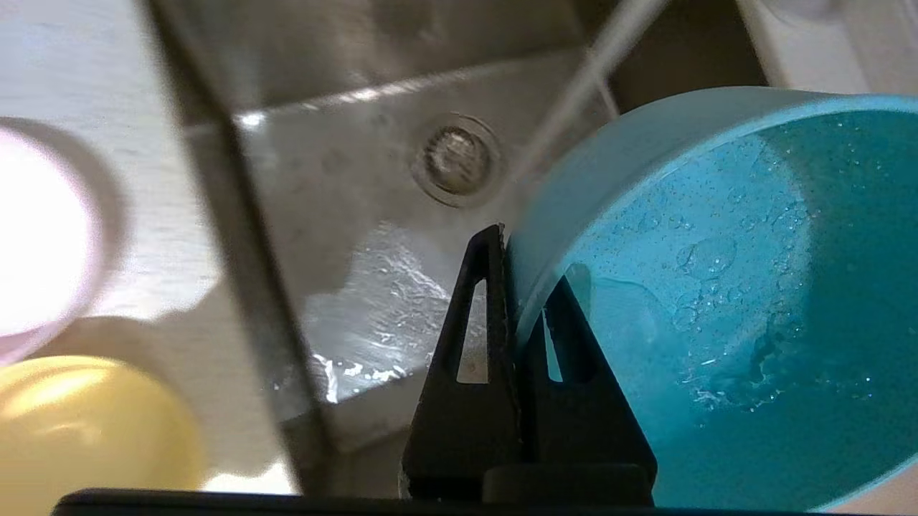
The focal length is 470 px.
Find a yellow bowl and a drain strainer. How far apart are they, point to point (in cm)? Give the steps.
Yellow bowl: pixel (97, 425), depth ≈ 24.6 cm
Drain strainer: pixel (457, 165), depth ≈ 57.3 cm
Offset in the image plane ≈ 28.0 cm
Depth offset = 57.3 − 24.6 = 32.7 cm
Total distance = √(offset in the image plane² + depth offset²) = √(28.0² + 32.7²) = 43.0 cm
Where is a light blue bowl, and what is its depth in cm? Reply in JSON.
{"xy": [721, 219], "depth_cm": 14.8}
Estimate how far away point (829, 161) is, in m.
0.128
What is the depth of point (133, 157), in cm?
28.4
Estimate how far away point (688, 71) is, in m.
0.508
